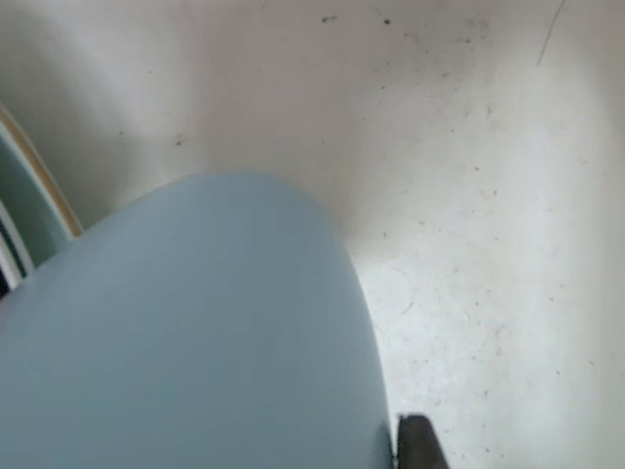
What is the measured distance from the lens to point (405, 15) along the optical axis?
0.133 m

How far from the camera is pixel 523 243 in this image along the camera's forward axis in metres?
0.147

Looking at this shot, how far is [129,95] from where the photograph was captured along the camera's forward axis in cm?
16.7

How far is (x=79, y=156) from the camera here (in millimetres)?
182

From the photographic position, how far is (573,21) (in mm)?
122

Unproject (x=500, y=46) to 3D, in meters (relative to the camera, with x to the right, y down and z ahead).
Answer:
(0.050, -0.047, 0.129)

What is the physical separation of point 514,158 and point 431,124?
0.025m

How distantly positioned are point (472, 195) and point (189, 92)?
0.090 metres

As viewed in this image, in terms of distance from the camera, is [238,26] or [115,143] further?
[115,143]

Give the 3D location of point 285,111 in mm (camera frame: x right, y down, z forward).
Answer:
(-7, -35, 154)

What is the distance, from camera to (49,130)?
0.182 meters

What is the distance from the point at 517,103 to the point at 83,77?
0.438 feet

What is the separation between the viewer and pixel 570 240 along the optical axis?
5.62 inches

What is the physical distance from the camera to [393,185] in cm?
15.2

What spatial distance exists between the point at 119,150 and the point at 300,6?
76 millimetres

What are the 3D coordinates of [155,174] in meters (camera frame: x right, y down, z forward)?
(-0.050, -0.019, 0.175)

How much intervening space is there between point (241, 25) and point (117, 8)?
3.9 centimetres

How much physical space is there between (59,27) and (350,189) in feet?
0.337

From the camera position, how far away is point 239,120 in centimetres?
15.9
